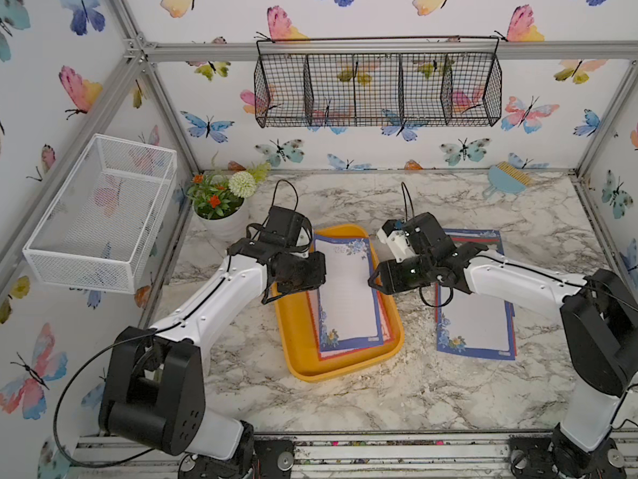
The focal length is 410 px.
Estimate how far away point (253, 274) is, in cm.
58.0
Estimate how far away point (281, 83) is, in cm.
99.8
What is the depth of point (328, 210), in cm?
114.9
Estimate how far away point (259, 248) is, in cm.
63.1
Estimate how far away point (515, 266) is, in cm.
59.6
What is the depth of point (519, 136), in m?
1.175
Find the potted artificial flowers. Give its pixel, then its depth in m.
(219, 202), 0.964 m
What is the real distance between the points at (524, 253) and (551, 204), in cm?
20.4
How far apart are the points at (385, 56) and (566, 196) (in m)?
0.663
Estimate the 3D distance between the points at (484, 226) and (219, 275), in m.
0.757
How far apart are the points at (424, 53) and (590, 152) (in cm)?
61.2
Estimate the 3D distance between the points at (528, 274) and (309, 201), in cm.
71.8
